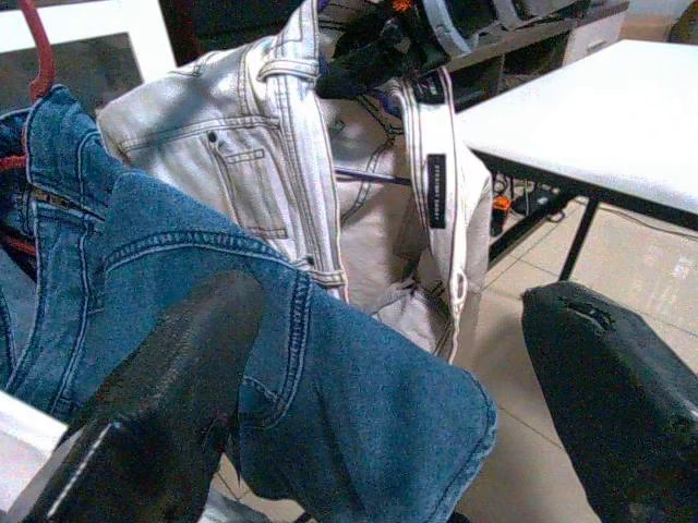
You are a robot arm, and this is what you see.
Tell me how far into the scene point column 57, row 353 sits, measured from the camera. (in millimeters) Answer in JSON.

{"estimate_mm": 262}

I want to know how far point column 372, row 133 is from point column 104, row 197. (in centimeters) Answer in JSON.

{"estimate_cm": 21.7}

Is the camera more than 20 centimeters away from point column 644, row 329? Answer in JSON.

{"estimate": false}

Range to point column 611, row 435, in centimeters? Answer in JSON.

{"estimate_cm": 6.9}

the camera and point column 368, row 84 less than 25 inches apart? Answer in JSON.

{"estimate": true}

